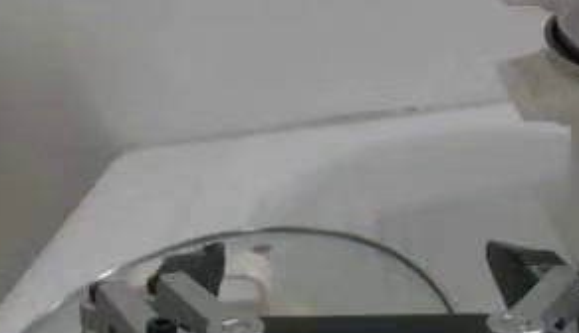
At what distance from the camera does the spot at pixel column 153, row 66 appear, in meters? 0.692
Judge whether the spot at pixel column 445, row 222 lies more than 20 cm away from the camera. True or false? true
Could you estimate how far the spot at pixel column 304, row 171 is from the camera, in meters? 0.607
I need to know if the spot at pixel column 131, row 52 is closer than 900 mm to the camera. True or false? true
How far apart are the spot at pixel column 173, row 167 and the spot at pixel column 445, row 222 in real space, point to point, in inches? 11.7
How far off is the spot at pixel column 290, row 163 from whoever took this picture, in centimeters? 63.0
